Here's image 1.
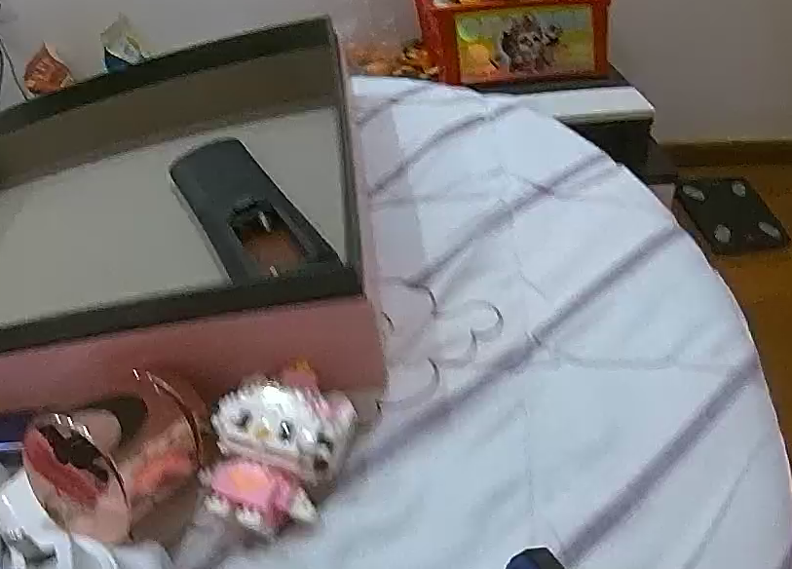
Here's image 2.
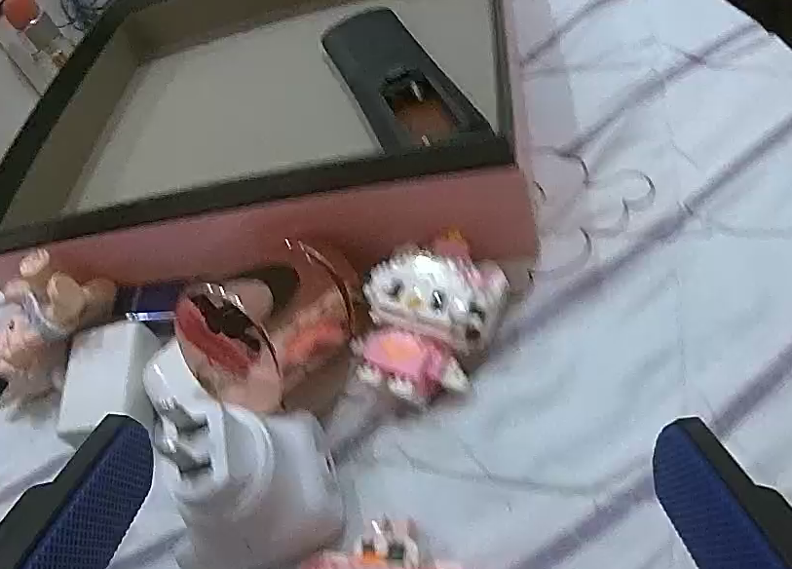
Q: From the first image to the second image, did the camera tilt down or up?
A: down
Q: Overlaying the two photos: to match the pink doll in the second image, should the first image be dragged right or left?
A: right
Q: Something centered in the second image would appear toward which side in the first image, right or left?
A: left
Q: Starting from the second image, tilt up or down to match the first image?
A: up
